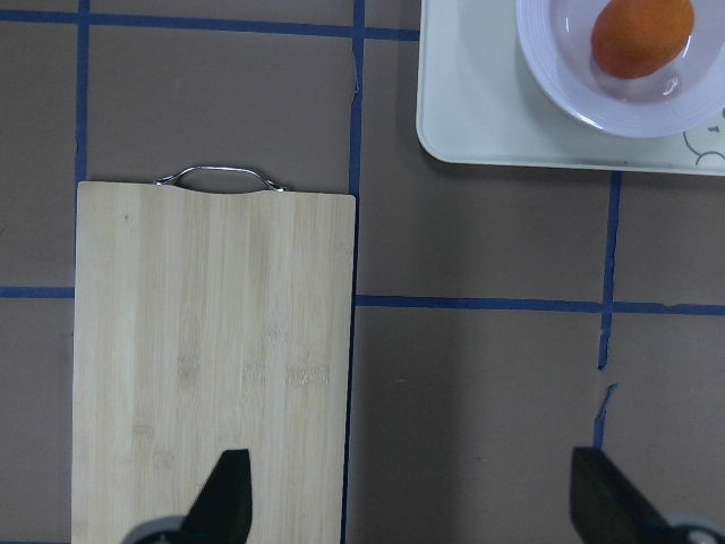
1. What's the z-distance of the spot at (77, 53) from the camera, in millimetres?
457 mm
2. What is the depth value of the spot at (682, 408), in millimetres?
497 mm
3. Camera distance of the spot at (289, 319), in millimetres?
474 mm
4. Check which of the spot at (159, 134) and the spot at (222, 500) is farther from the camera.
the spot at (159, 134)
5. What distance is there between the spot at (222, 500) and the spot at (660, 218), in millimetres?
492 mm
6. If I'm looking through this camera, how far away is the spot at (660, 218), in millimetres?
489 mm
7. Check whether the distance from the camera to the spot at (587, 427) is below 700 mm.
yep
